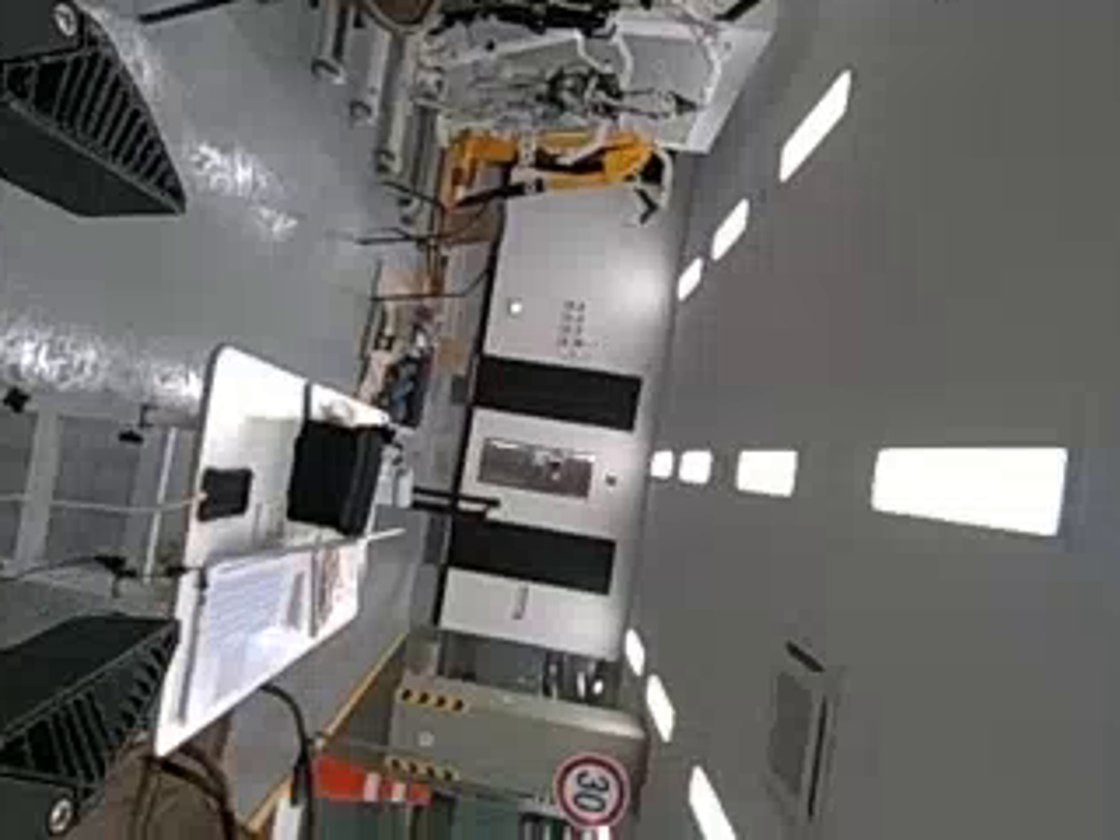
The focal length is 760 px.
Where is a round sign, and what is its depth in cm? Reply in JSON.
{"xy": [593, 785], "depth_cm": 451.5}
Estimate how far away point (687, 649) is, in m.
6.470
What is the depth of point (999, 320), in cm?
270.3
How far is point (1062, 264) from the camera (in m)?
2.405
